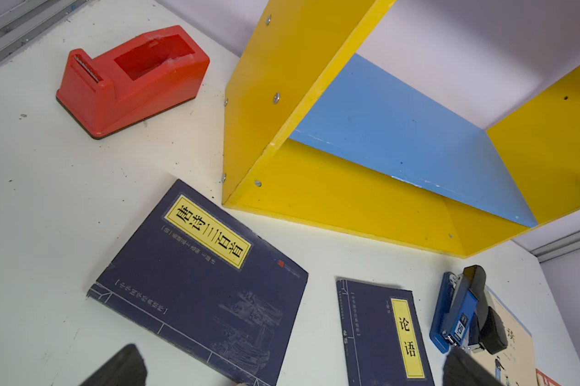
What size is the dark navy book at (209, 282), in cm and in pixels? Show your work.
True span ~ 19.0 cm
Edge pixels: (131, 236), (291, 330)
Span in pixels = sqrt((291 - 131)**2 + (330 - 236)**2) = 186 px
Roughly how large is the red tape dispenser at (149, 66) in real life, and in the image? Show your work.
True span ~ 16.1 cm
Edge pixels: (62, 104), (198, 46)
Span in pixels = sqrt((198 - 62)**2 + (104 - 46)**2) = 148 px
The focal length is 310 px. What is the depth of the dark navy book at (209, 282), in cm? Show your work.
Distance = focal length * true span / span in pixels = 310 * 19.0 / 186 = 31.7 cm
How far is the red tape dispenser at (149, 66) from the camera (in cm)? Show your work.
Distance = focal length * true span / span in pixels = 310 * 16.1 / 148 = 33.7 cm
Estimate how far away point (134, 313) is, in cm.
26.8
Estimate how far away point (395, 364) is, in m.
0.390
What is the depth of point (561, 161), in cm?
51.6
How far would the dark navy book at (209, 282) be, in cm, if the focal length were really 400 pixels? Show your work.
Distance = focal length * true span / span in pixels = 400 * 19.0 / 186 = 40.9 cm
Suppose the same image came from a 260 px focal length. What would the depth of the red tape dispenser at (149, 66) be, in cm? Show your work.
Distance = focal length * true span / span in pixels = 260 * 16.1 / 148 = 28.3 cm
